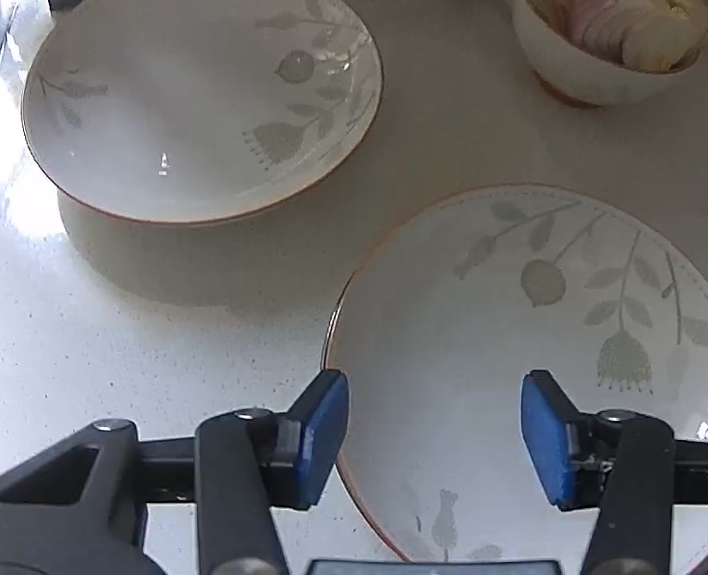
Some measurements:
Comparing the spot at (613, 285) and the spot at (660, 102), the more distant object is the spot at (660, 102).
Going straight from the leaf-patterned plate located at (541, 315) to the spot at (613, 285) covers 39 mm.
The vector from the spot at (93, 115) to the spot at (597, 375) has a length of 284 mm.
